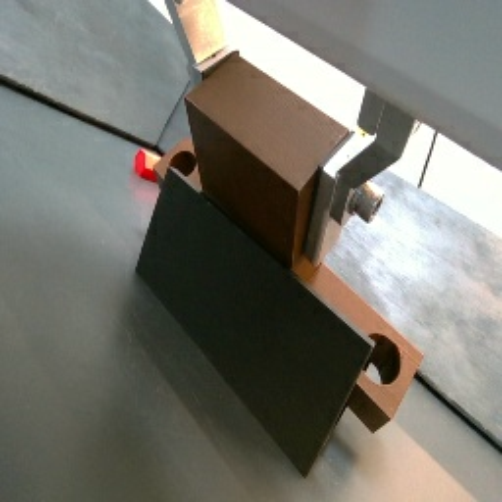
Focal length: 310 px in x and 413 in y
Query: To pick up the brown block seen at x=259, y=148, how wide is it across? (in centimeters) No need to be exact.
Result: I'd say 6 centimeters.
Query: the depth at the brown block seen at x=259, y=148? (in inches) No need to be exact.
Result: Approximately 5 inches.
